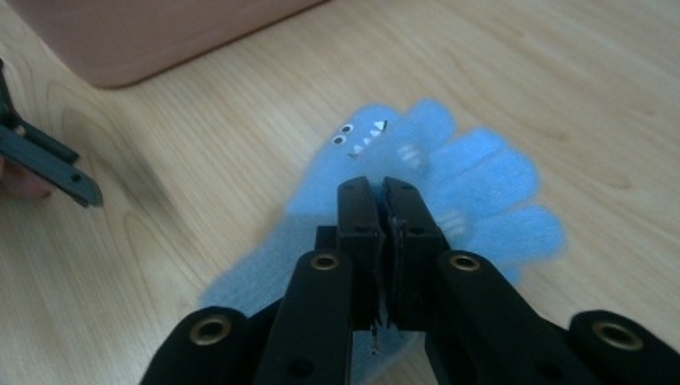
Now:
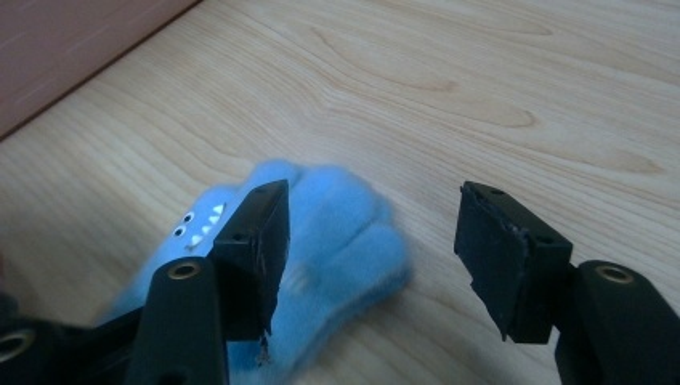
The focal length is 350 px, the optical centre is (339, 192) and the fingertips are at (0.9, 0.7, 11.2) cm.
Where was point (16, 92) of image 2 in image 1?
[191, 35]
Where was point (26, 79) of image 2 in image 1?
[202, 26]
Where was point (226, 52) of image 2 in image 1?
[368, 48]
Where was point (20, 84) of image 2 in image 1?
[196, 29]
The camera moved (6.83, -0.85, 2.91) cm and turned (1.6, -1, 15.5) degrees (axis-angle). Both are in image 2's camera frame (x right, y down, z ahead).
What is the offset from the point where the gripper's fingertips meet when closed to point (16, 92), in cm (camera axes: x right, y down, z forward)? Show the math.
Same point in image 1: (191, 35)
Lens distortion: small
Without the rotation = (191, 35) rotated by (-1.6, 1, -15.5) degrees = (165, 91)
Disparity in x = 165 - 16 = 149 px
Pixels from centre = 165 - 339 = -174 px
Depth = (focal length * move right - pixels from centre * move ahead) / disparity = (350 * 6.83 - (-174) * 2.91) / 149 = (2390.5 - (-506.34)) / 149 = 2896.84 / 149 = 19.4 cm
Right of the camera = (x - centre x) * depth / focal length = (16 - 339) * 19.4 / 350 = -17.9 cm
Down from the camera = (y - centre y) * depth / focal length = (92 - 192) * 19.4 / 350 = -5.5 cm
Offset = (right, down, depth) - fingertips = (-17.9, -5.5, 19.4) - (0.9, 0.7, 11.2) = (-18.8, -6.2, 8.2) cm
Would closing now pinch that exact spot? no
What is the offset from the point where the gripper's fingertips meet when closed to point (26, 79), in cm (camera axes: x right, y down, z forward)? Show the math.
Same point in image 1: (202, 26)
Lens distortion: small
Without the rotation = (202, 26) rotated by (-1.6, 1, -15.5) degrees = (173, 80)
Disparity in x = 173 - 26 = 147 px
Pixels from centre = 173 - 339 = -166 px
Depth = (focal length * move right - pixels from centre * move ahead) / disparity = (350 * 6.83 - (-166) * 2.91) / 147 = (2390.5 - (-483.06)) / 147 = 2873.56 / 147 = 19.5 cm
Right of the camera ~ -17.6 cm
Down from the camera ~ -6.3 cm
Offset = (right, down, depth) - fingertips = (-17.6, -6.3, 19.5) - (0.9, 0.7, 11.2) = (-18.5, -7.0, 8.3) cm
Would closing now pinch that exact spot? no
